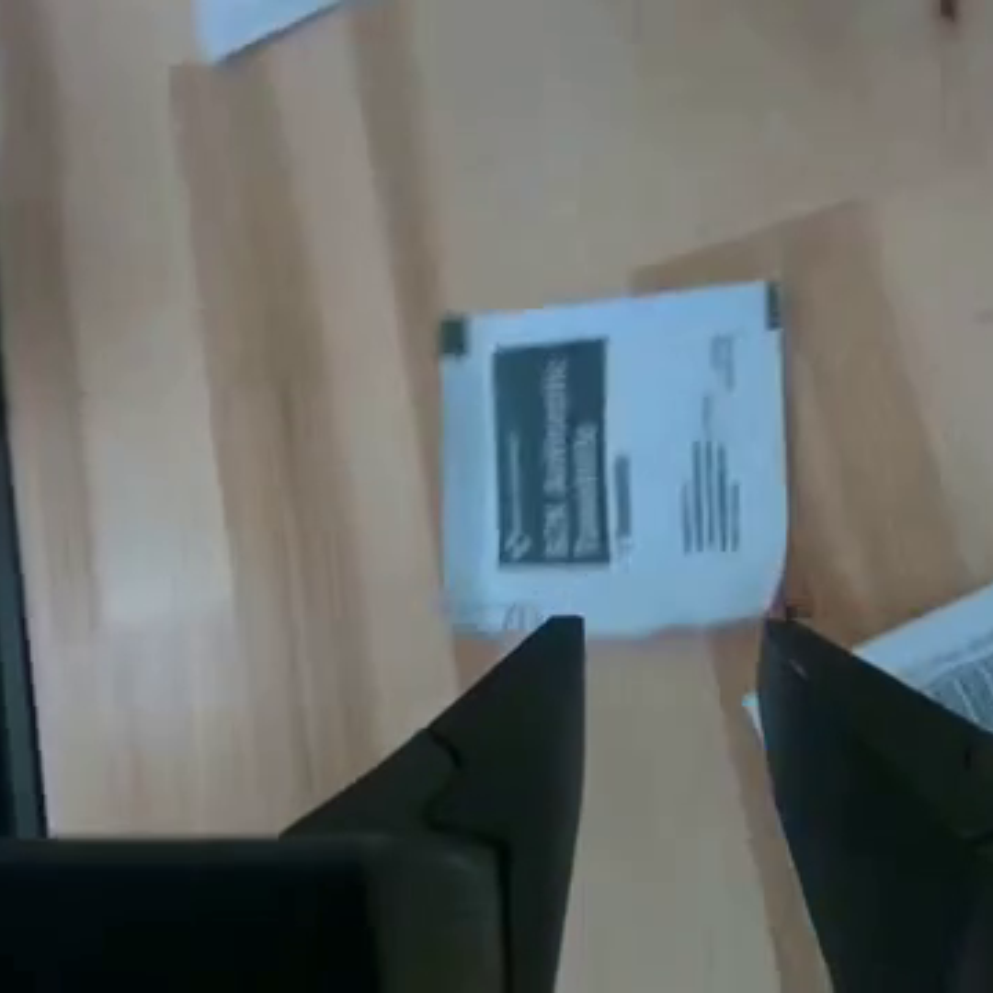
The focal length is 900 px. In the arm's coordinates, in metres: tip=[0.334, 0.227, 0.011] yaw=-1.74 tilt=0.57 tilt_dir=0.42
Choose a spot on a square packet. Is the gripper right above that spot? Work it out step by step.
Square packet: at (616, 459)
Spot straight below the gripper: (722, 641)
Offset right in the picture ≈ -0.017 m
Offset up in the picture ≈ 0.028 m
Picture right, in the arm's axes = (cos(yaw), sin(yaw)) = (cos(-1.74), sin(-1.74)) = (-0.168, -0.986)
Picture up, in the arm's axes = (-sin(yaw), cos(yaw)) = (0.986, -0.168)
Move = offset right · picture right + offset up · picture up = -0.017 · (-0.168, -0.986) + 0.028 · (0.986, -0.168) = (0.030, 0.012) m
Target = tip + move = (0.334, 0.227) + (0.030, 0.012) = (0.364, 0.239) m
Length of the move = √(0.030² + 0.012²) = 0.032 m
Lined up (within 0.02 m)? 0.032 ≥ 0.02, so no
